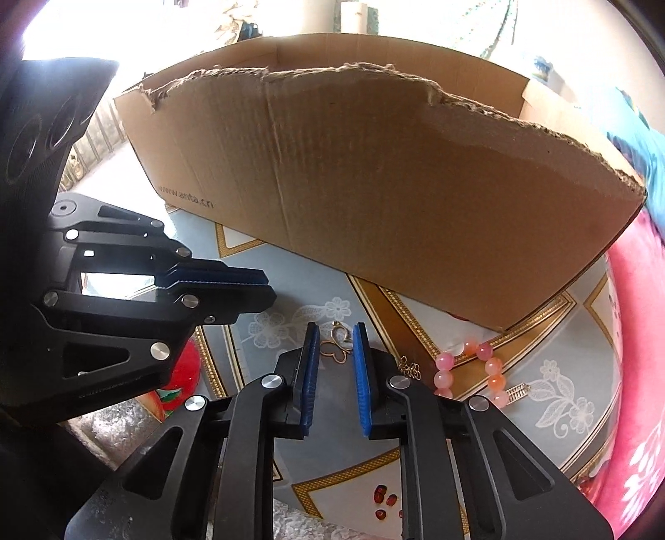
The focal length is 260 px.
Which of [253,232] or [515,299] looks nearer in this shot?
[515,299]

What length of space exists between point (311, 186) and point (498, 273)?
0.086 m

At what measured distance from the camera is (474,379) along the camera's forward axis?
0.372 ft

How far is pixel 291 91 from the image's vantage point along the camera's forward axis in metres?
0.066

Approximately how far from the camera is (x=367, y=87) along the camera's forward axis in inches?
2.26

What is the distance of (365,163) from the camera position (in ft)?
0.265

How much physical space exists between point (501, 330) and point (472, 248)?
0.228 feet

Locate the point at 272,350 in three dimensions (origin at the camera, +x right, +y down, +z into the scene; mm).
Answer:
(-34, 39, 124)

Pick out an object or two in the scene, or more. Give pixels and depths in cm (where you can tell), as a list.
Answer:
- large open cardboard box (374, 175): 8.3 cm
- gold butterfly pendant (338, 348): 12.4 cm
- small gold clasp (518, 391): 10.5 cm
- pink bead bracelet (470, 370)
- tablecloth (553, 399)

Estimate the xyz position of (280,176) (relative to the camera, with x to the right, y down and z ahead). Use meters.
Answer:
(-0.026, -0.042, 0.103)

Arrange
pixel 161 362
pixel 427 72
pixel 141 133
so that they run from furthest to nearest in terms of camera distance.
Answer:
pixel 427 72
pixel 141 133
pixel 161 362

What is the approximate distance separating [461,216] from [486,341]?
0.083 meters

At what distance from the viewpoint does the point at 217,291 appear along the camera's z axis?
0.097 m

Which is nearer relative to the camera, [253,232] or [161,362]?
[161,362]

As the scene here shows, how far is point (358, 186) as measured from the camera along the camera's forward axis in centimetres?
9.0

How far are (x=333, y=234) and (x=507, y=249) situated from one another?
0.077m

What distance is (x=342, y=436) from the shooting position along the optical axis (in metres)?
0.099

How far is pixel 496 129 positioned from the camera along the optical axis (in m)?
0.051
